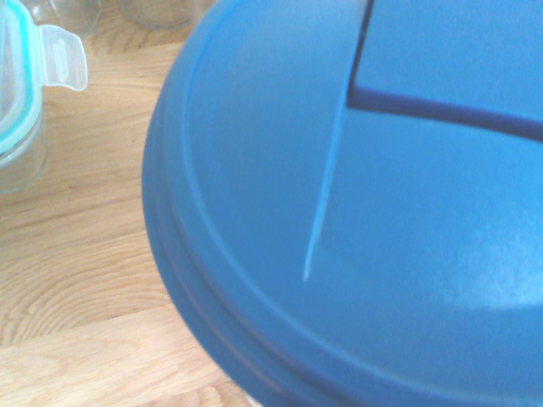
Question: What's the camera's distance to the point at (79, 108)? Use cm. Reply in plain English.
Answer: It's about 36.7 centimetres away.

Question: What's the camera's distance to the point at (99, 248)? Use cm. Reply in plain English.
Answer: It's about 32.1 centimetres away.

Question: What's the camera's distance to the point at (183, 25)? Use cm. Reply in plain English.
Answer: It's about 40.5 centimetres away.

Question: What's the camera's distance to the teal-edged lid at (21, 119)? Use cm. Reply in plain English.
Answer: It's about 28.6 centimetres away.

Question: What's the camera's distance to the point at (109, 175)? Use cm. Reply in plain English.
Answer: It's about 34.4 centimetres away.

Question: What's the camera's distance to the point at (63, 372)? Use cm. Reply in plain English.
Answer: It's about 28.7 centimetres away.

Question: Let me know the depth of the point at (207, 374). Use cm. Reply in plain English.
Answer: It's 29.0 centimetres away.

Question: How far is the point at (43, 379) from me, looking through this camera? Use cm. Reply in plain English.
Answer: Close to 28.6 centimetres.

